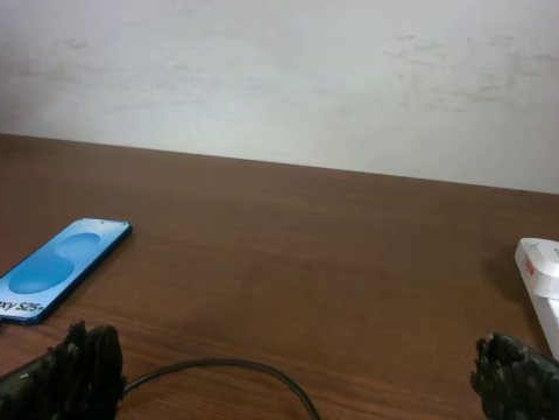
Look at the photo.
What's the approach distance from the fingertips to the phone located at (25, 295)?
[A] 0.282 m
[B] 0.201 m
B

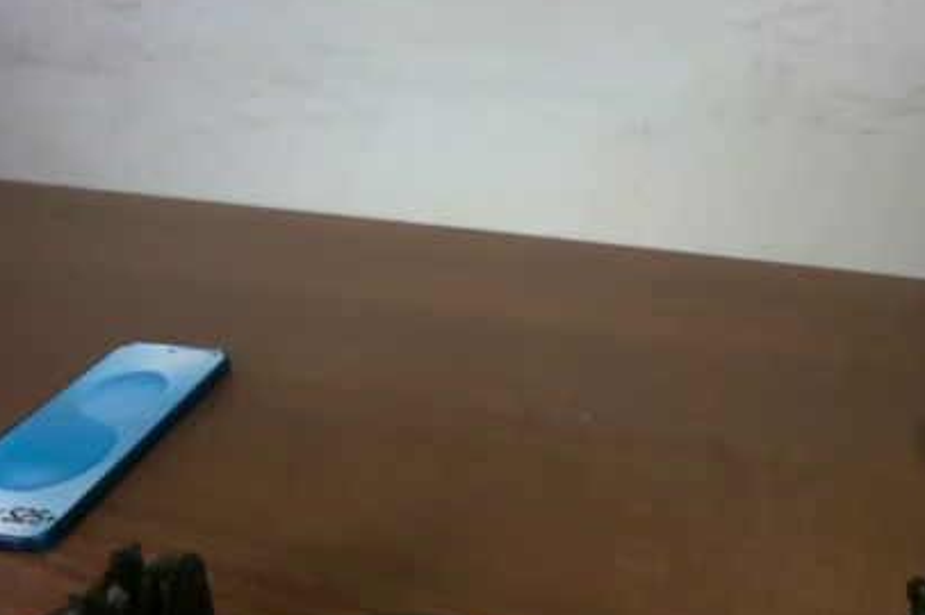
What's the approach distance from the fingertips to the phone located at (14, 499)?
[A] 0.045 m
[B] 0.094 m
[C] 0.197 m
C

